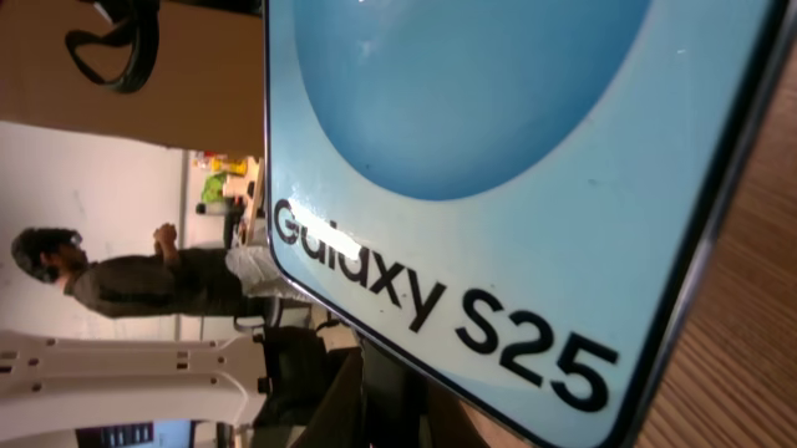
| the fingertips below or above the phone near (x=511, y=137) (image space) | below |
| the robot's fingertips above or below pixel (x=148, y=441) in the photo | above |
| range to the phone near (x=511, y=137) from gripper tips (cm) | 6.8 |
